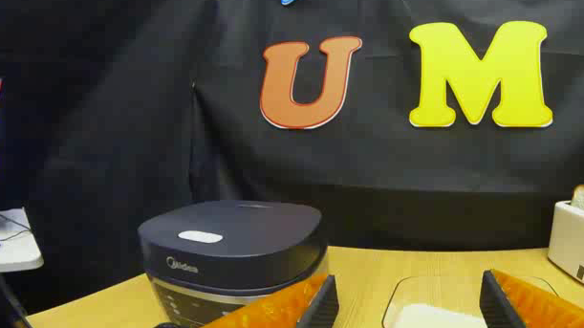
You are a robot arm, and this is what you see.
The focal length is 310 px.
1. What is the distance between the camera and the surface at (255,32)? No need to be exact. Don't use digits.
nine hundred twenty-nine millimetres
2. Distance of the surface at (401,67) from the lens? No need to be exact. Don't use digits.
six hundred sixty-three millimetres
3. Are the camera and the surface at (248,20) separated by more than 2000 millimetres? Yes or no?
no
